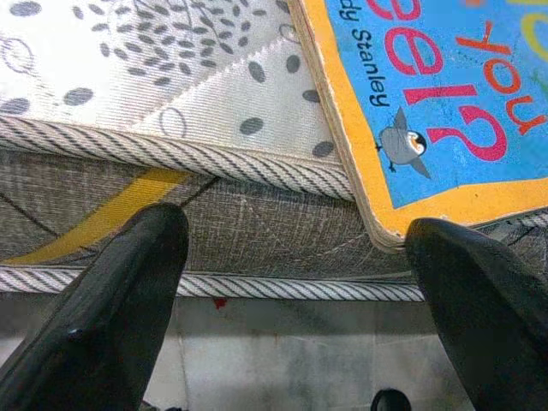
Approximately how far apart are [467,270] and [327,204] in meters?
0.051

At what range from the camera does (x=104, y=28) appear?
0.109 meters

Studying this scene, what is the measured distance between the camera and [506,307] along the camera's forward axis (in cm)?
6.2

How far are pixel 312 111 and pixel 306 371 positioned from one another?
483 millimetres

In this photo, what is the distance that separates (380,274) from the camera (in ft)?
0.510

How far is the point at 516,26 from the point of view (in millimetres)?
154

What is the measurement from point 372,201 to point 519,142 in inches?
2.77

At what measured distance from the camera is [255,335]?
20.02 inches

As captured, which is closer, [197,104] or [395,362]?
[197,104]

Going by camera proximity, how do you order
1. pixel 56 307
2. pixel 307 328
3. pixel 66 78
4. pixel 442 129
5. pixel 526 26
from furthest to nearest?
pixel 307 328 → pixel 526 26 → pixel 442 129 → pixel 66 78 → pixel 56 307

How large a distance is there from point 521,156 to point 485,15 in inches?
2.59

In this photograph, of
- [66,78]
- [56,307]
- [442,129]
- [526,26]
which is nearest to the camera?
[56,307]

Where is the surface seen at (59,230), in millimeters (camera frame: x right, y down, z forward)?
(-71, 8, 113)

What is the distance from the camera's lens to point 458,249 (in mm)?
77

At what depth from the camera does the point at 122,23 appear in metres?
0.111

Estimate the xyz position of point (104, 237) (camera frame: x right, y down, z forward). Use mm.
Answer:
(-59, 11, 117)

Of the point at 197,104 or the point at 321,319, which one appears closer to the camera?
the point at 197,104

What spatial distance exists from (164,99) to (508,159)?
4.83 inches

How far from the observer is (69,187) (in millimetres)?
103

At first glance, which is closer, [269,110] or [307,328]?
[269,110]

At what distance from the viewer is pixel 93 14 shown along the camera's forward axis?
11.0 centimetres

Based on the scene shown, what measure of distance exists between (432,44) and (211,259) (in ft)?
0.391

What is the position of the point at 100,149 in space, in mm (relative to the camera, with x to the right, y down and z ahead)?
(-49, -15, 95)
